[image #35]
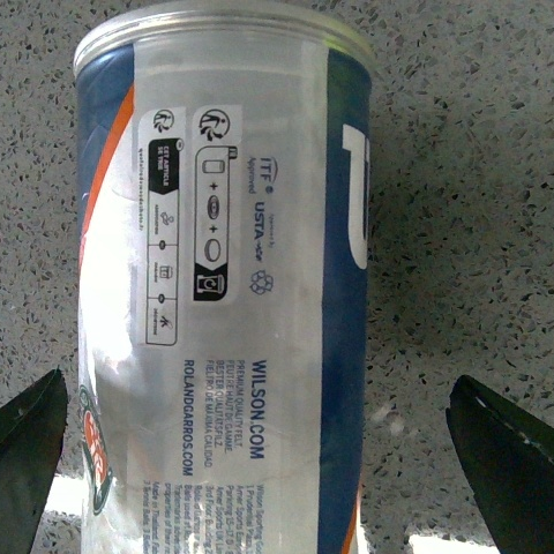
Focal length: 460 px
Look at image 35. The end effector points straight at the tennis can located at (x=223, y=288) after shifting 1 cm to the left and 3 cm up.
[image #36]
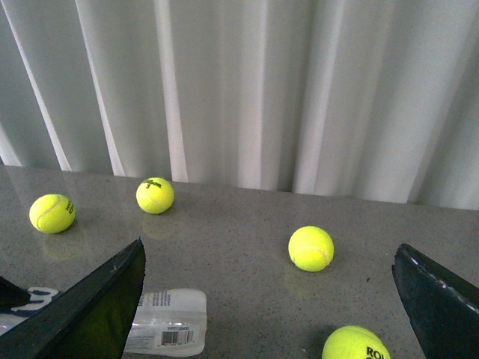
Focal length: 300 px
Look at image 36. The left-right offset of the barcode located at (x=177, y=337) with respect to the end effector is 7 cm to the left.
